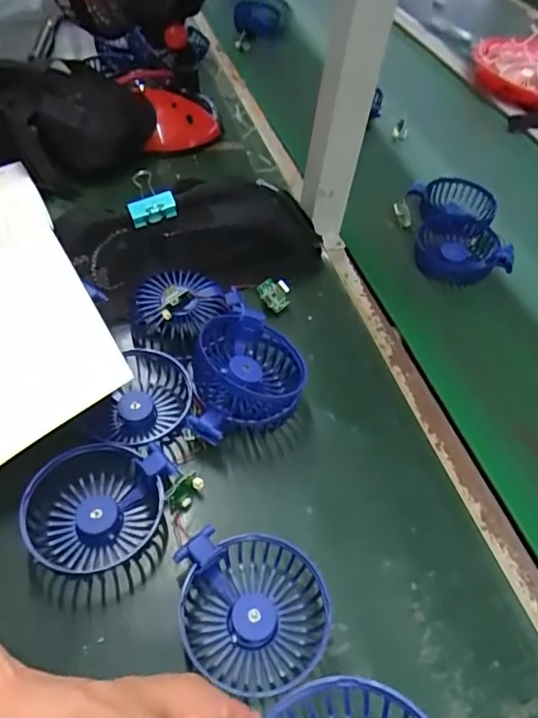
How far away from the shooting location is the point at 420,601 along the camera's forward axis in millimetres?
356

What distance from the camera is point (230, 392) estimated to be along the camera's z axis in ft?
1.316

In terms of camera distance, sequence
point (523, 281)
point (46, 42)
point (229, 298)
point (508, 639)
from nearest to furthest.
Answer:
point (508, 639) → point (229, 298) → point (46, 42) → point (523, 281)

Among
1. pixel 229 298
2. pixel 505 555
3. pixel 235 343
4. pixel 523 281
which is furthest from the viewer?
pixel 523 281

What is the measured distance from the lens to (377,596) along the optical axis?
0.357 m

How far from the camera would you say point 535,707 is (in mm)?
322

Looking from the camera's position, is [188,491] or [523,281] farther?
[523,281]

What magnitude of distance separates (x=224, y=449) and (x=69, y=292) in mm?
180

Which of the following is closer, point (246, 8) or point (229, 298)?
point (229, 298)

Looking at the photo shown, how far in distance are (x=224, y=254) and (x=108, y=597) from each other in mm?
324

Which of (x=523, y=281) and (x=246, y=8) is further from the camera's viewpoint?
(x=523, y=281)

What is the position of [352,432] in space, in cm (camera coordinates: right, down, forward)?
(6.8, 6.0, 43.9)

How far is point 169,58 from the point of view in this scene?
674mm

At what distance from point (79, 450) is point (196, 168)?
0.430 metres

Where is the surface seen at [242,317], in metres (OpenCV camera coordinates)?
(-0.022, -0.034, 0.439)

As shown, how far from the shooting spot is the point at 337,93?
18.77 inches

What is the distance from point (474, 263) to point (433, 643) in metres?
0.377

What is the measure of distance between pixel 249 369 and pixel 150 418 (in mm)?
88

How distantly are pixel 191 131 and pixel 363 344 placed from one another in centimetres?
39.7

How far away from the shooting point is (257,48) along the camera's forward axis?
94.8cm

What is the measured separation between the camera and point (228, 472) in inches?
16.37

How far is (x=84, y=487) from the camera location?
0.389 meters

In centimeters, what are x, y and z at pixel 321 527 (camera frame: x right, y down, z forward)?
(3.8, 12.2, 38.9)
